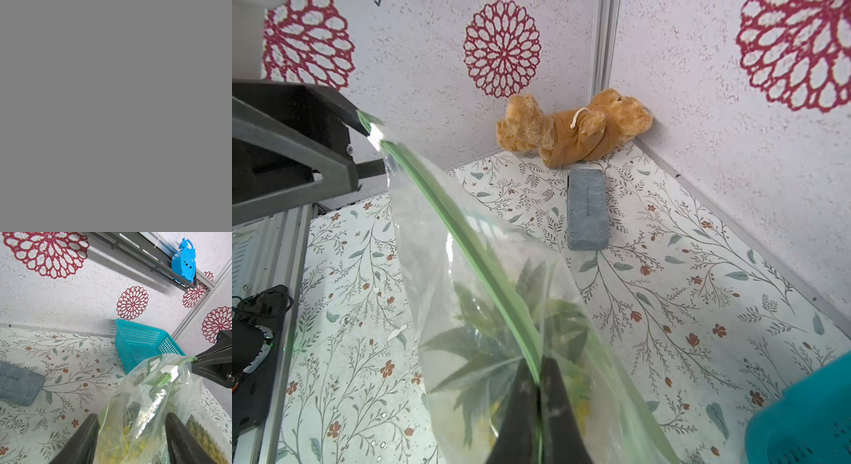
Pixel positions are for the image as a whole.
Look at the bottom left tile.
Prompt: The floral table cover at (17,422): offset from the fingertips, in the hand frame, in centimetres?
Response: It needs 24.5 centimetres to the left, 17.0 centimetres down and 11.4 centimetres forward.

